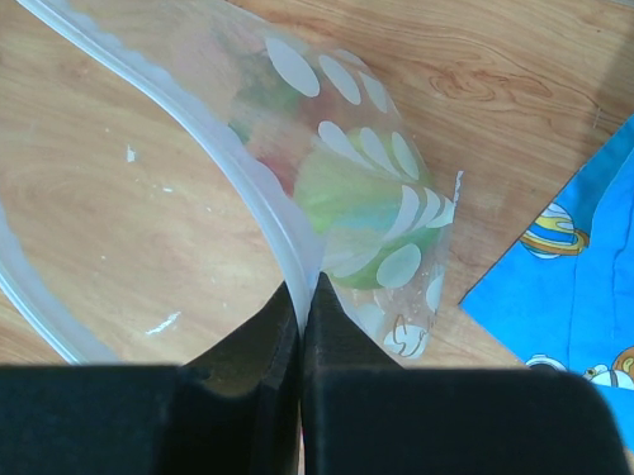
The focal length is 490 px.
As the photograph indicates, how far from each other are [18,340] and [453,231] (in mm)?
369

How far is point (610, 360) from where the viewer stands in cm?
32.2

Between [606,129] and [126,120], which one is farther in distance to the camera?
[126,120]

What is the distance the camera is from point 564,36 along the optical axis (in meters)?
0.323

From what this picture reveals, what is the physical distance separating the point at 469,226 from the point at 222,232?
0.603 ft

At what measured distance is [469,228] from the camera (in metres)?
0.345

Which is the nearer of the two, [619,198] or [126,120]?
[619,198]

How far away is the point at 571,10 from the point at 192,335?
0.362 m

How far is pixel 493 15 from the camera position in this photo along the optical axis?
331 mm

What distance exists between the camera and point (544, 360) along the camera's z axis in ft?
1.116

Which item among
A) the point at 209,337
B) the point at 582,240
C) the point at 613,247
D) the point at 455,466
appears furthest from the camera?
the point at 209,337

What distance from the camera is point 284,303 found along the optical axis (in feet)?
0.380

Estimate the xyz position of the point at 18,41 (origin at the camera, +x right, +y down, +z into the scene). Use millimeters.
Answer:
(-247, -162, 404)

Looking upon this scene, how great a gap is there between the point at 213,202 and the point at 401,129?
0.153 meters

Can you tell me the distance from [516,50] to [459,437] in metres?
0.355

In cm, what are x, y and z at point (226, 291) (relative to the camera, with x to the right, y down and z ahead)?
(-6.9, 4.2, 38.4)

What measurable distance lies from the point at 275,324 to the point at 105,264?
0.342 metres

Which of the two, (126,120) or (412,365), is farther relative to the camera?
(126,120)

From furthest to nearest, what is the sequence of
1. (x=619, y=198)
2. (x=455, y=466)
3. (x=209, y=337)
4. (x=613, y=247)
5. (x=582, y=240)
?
(x=209, y=337), (x=582, y=240), (x=613, y=247), (x=619, y=198), (x=455, y=466)

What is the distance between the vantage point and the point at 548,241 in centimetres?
33.4

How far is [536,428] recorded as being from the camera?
31mm

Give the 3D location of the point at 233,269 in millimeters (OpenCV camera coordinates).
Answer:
(-63, 24, 381)

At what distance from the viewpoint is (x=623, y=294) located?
32.2 centimetres
